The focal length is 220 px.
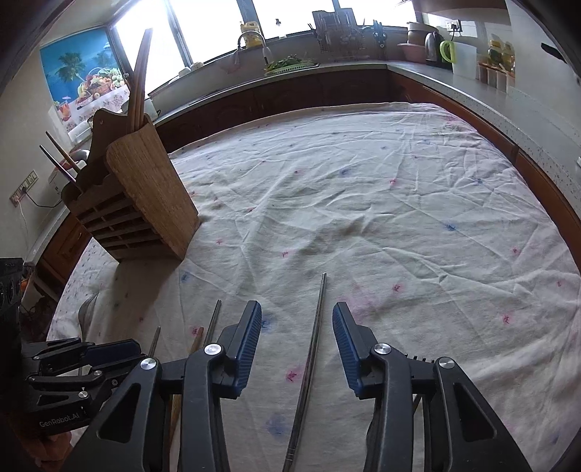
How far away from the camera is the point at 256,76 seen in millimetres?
1253

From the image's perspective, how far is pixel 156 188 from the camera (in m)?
0.176

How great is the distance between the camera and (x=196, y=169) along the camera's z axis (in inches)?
14.12

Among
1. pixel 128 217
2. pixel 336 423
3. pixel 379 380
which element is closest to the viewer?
pixel 379 380

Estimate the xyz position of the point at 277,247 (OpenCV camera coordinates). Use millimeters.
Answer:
(-15, -2, 192)

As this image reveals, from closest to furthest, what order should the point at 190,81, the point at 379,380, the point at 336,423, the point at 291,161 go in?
1. the point at 379,380
2. the point at 336,423
3. the point at 291,161
4. the point at 190,81

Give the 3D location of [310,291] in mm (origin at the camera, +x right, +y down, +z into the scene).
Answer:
(11, 30, 158)

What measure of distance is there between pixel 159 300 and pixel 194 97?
1932 millimetres

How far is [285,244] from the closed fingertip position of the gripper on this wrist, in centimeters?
7.5

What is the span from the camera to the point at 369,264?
6.32 inches

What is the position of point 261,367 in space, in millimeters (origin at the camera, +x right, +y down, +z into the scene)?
(-22, 77, 130)

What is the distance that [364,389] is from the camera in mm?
66

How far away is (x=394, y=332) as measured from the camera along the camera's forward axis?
12.4cm

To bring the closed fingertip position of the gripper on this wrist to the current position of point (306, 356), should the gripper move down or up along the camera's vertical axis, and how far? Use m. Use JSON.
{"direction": "down", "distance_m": 0.031}

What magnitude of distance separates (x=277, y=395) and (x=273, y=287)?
80 mm

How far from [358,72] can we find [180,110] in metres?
1.029

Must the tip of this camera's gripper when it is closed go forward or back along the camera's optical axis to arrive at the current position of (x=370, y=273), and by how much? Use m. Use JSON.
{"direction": "forward", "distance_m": 0.026}

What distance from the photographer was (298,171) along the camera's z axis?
26.5cm

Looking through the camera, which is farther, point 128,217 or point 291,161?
point 291,161

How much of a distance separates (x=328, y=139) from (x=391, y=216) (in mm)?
186

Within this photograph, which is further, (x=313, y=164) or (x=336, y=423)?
(x=313, y=164)

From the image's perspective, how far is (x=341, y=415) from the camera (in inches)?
3.92

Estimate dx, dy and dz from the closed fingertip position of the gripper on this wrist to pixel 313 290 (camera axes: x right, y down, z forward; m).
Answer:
(0.012, -0.007, 0.029)

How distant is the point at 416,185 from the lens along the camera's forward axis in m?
0.203

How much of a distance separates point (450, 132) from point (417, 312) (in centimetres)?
32.1

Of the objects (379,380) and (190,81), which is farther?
(190,81)

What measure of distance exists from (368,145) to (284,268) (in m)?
0.216
